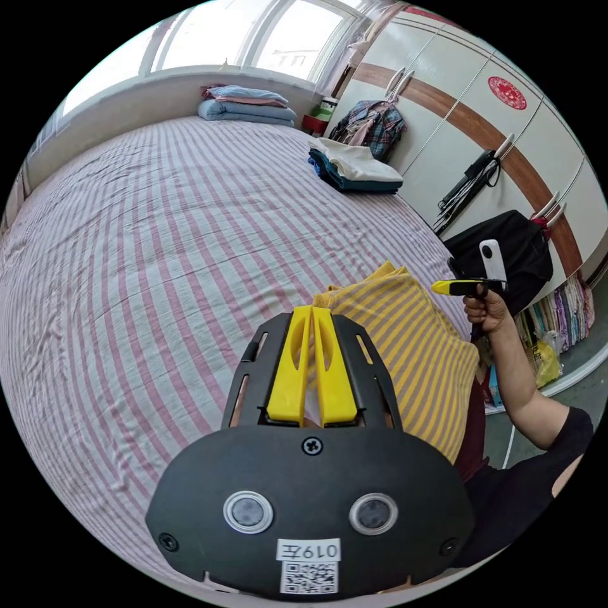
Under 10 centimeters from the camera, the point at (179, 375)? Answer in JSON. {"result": false}
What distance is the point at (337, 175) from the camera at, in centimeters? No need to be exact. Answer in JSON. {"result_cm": 52}
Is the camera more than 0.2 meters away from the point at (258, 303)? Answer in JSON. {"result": true}
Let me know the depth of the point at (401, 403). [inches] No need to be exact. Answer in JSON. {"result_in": 8}
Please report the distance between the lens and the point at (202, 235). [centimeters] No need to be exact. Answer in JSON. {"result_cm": 29}
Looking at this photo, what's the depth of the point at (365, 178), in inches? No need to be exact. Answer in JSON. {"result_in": 22}
